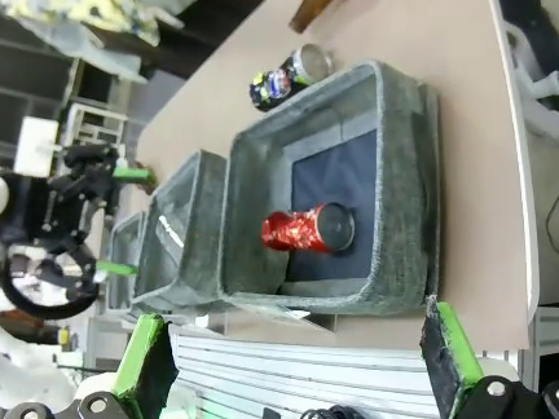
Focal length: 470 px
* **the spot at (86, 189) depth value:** 17.4 in
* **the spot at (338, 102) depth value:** 19.6 in
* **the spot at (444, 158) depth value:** 16.7 in
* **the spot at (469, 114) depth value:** 15.9 in
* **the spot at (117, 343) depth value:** 94.3 in
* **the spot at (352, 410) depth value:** 25.5 in
